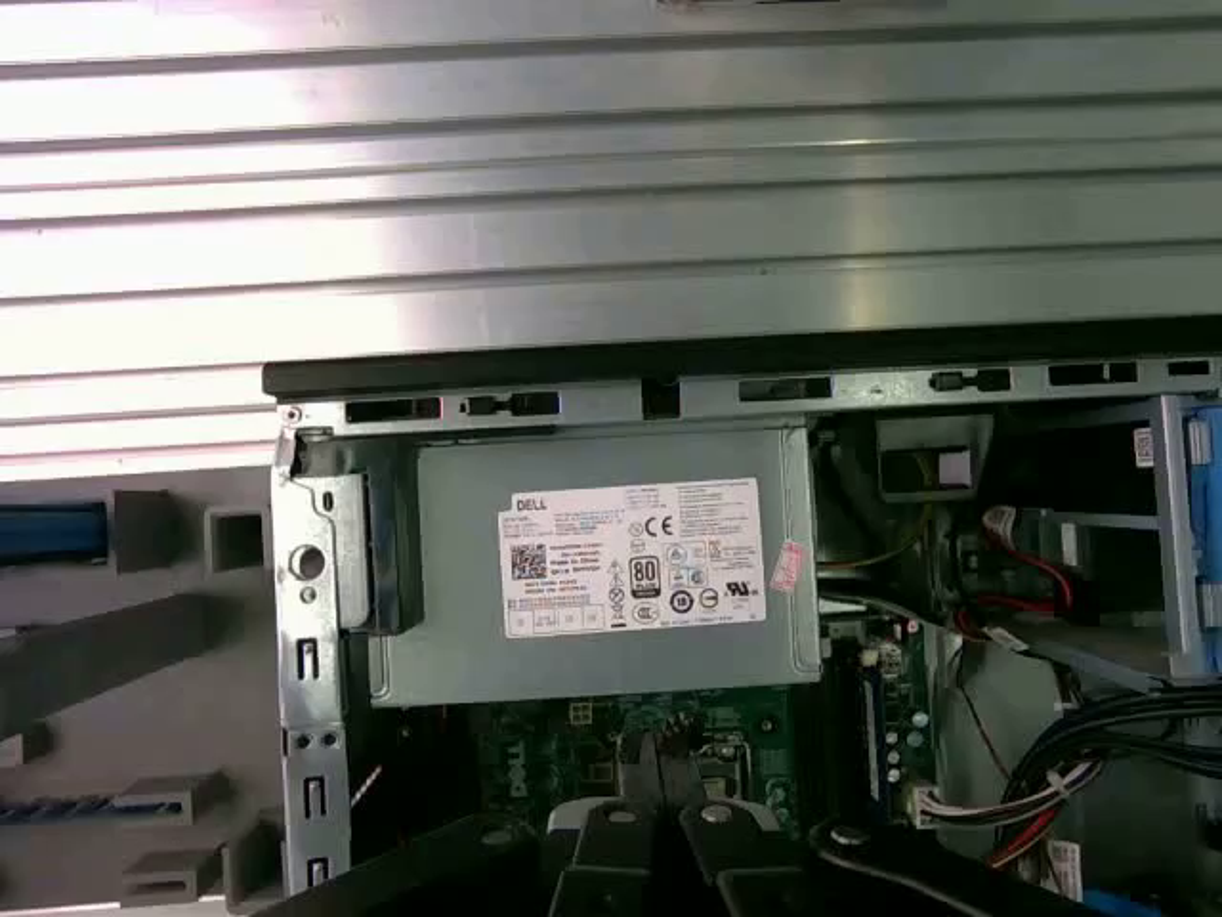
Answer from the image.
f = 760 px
check: width of the white label at (x=646, y=554) < 2 centimeters? Answer yes or no. Answer: No.
real length of the white label at (x=646, y=554) in centimeters? Roughly is fine. Leave out the unit. Answer: 8
Tell me the distance from the viewpoint to the grey metal box. Give it in centimeters. Roughly is fine. Leave out the unit. Answer: 22
How far does the white label at (x=646, y=554) lie from the point of view of this shot in centimeters? Roughly is fine. Leave out the unit. Answer: 22
